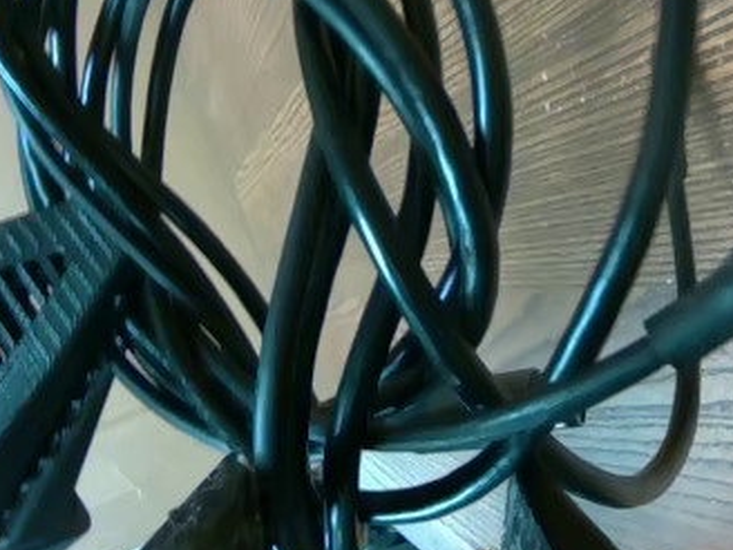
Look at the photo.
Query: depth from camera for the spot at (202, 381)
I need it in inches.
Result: 5.4
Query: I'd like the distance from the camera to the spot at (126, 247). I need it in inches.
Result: 5.5
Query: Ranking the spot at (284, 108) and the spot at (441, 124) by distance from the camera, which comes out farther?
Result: spot at (284, 108)
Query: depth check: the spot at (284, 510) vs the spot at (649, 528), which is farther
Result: spot at (649, 528)
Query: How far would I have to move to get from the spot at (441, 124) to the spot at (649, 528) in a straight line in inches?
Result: 10.4
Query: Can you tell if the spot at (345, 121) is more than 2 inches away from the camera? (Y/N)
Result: Y
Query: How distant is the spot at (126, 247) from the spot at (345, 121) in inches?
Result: 2.5
